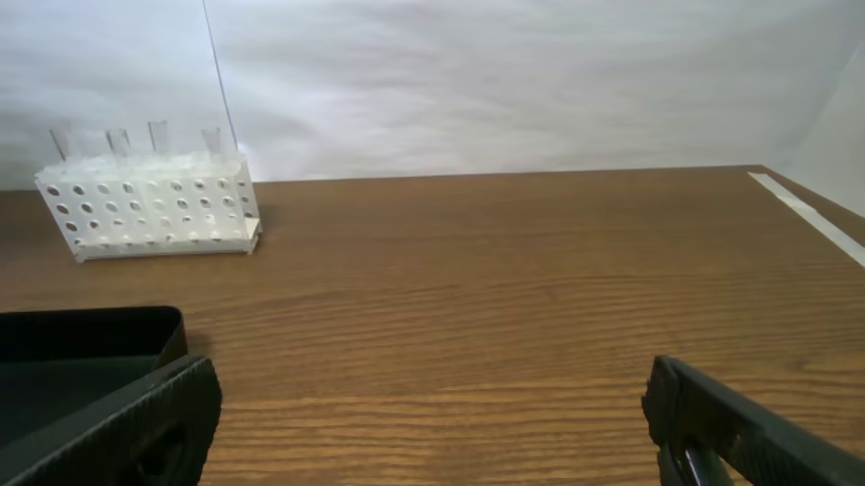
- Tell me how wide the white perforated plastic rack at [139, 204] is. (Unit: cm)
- Roughly 10 centimeters.
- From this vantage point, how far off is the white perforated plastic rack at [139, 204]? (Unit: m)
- Roughly 0.42 meters.
